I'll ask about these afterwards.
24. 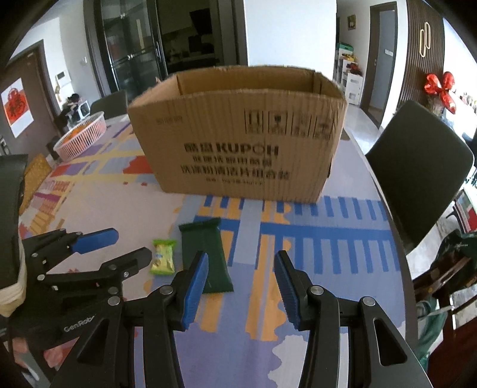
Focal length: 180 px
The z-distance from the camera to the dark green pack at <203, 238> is 8.1 inches.
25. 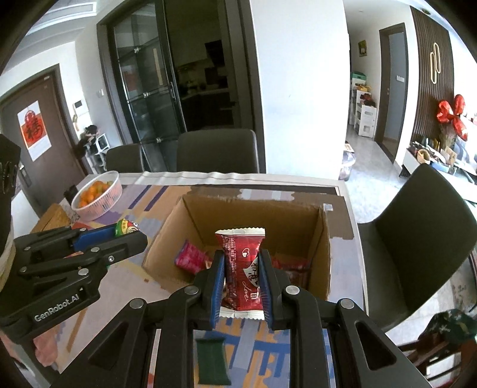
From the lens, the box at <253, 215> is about 11.5 inches away.
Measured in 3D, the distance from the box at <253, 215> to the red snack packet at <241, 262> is 7.4 inches.
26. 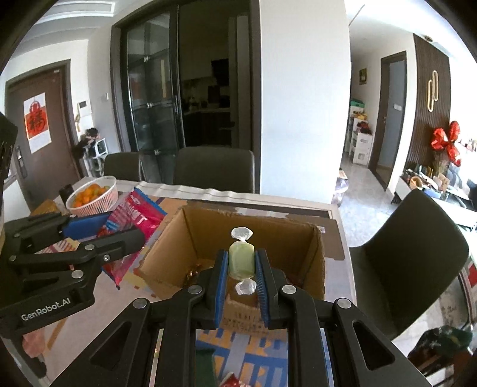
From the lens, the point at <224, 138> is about 120.3 inches away.
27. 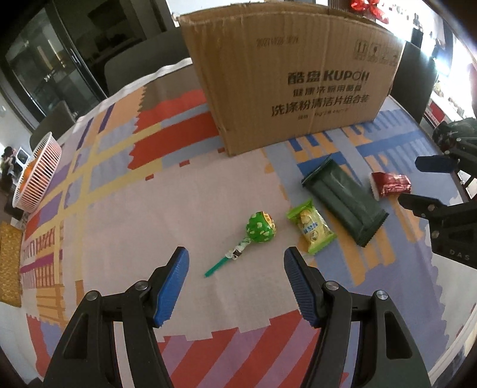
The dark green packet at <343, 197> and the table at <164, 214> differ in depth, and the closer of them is the dark green packet.
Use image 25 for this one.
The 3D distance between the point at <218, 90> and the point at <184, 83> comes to 34.7 inches.
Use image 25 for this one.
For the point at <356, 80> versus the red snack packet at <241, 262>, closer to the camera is the red snack packet at <241, 262>.
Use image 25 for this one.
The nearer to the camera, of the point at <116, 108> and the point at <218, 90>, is the point at <116, 108>.
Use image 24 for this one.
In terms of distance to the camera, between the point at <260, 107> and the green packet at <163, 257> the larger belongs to the green packet at <163, 257>.
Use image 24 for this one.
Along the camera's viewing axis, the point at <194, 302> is 3.1 inches out.
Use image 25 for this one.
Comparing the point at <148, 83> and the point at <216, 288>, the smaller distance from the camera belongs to the point at <216, 288>.
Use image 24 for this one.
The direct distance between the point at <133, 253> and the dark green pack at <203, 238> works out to 3.4 inches.
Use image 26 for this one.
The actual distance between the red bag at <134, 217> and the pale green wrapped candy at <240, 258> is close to 3.6 inches.
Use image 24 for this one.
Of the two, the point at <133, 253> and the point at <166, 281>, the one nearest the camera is the point at <133, 253>.
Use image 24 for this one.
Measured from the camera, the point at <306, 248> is 7.9 inches away.
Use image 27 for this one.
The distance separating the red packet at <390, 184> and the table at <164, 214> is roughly 9.8 inches.
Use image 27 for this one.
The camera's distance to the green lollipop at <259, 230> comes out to 5.6 inches.
